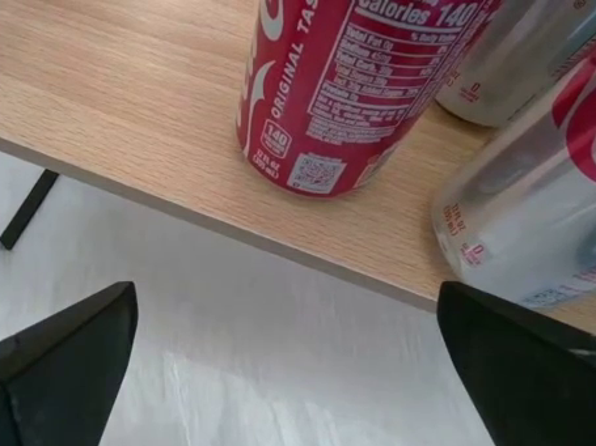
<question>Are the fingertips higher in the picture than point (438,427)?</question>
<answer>Yes</answer>
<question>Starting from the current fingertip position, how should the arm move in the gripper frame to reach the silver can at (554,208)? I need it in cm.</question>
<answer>Right 8.0 centimeters, up 1.9 centimeters, forward 2.4 centimeters</answer>
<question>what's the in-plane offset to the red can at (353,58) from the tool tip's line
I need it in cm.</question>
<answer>Right 1.7 centimeters, up 6.1 centimeters</answer>
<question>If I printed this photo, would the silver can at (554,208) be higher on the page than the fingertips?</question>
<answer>Yes</answer>
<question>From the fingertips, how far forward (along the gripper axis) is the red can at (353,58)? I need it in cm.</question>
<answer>Roughly 2.9 centimeters</answer>
